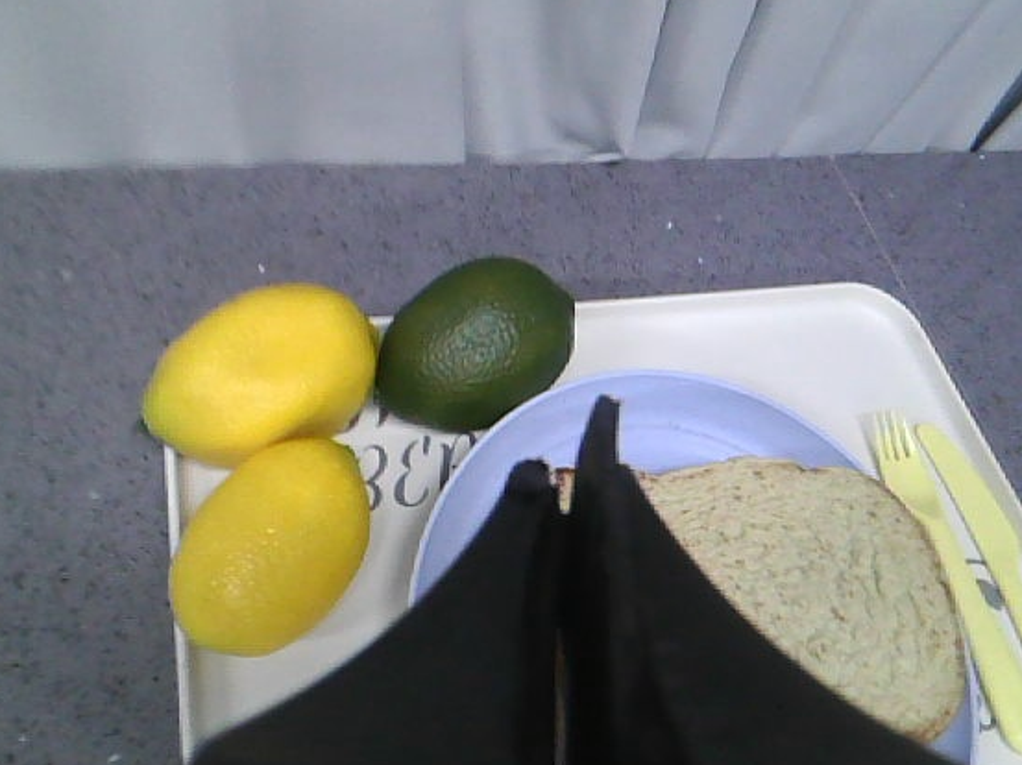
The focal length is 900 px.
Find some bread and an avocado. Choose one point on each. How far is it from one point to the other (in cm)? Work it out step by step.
Bread: pixel (801, 575), depth ≈ 32.7 cm
Avocado: pixel (475, 340), depth ≈ 35.2 cm
Difference in the image plane ≈ 14.6 cm
Depth difference = 35.2 − 32.7 = 2.5 cm
Total distance = √(difference in the image plane² + depth difference²) = √(14.6² + 2.5²) = 14.8 cm
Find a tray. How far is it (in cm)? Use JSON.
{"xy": [823, 333], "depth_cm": 48.8}
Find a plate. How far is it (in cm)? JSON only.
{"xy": [710, 422], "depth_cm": 42.7}
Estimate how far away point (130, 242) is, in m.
0.402
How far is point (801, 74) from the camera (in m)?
0.501
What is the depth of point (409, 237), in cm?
44.9
